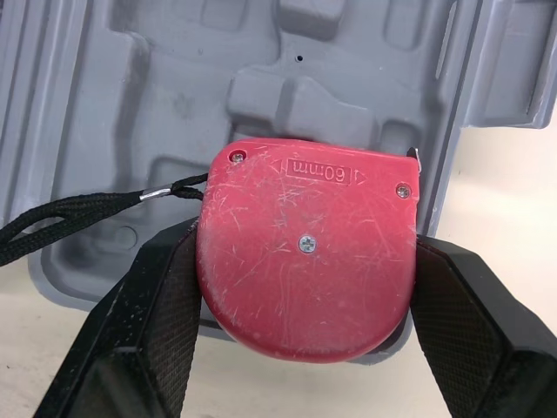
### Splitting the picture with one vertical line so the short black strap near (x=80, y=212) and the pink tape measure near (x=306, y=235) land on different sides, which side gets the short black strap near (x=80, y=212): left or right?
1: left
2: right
1: left

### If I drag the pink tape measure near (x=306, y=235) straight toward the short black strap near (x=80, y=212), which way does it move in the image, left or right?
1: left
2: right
1: left

